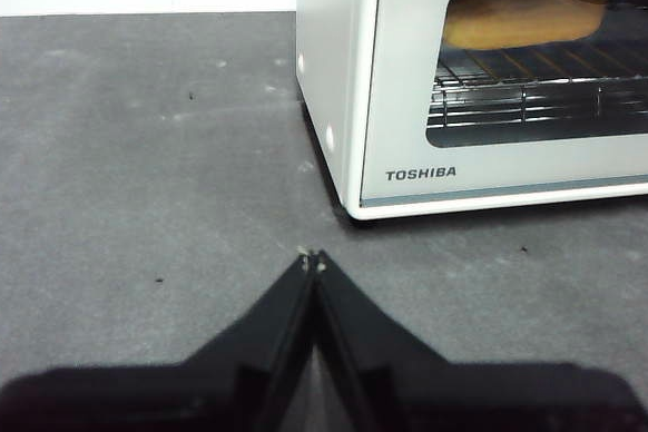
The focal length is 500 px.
how much further does the gripper need to advance to be level with the oven at 340,65 16.7 cm
If the end effector should aim straight at the oven at 340,65, what in-plane move is needed? 1.3 cm to the right, then 2.7 cm up
